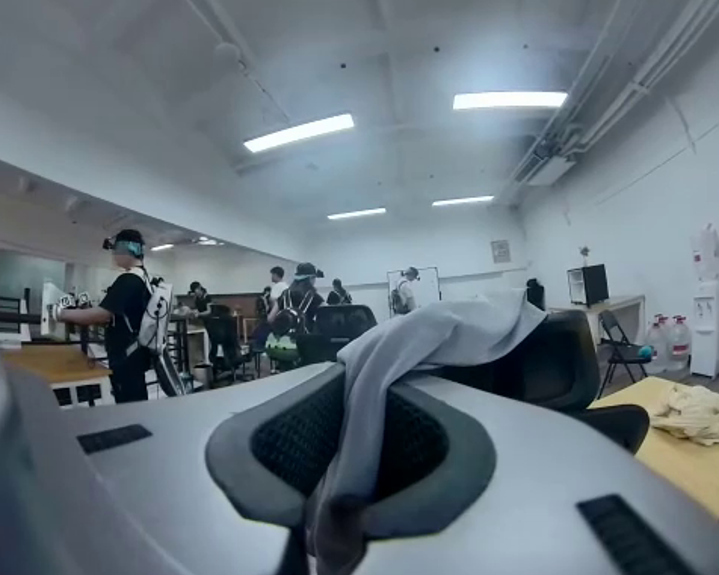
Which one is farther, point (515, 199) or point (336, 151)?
point (515, 199)

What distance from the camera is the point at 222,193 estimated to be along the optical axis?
11.269 feet

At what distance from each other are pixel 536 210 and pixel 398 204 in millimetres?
3176

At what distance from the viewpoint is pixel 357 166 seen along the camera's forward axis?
3823 millimetres

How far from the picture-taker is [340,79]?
2.094 metres

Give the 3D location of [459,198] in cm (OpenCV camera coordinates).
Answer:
(228.2, -196.6, 464.3)

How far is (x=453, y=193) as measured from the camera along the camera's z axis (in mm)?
4823

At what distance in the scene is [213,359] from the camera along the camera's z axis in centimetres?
286.7

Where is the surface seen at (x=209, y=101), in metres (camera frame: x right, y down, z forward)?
(-1.992, -2.364, 2.060)

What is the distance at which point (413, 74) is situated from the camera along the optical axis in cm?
203.1

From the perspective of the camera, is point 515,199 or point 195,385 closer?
point 195,385

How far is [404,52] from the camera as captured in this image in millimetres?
1741

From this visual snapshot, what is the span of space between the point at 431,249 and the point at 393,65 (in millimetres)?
3838

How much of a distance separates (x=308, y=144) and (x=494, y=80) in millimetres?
2864

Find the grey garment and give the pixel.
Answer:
(434,332)

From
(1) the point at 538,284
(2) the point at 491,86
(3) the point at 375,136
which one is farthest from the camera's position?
(1) the point at 538,284

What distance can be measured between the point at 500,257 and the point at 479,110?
3428mm

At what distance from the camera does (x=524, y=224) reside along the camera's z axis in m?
4.654
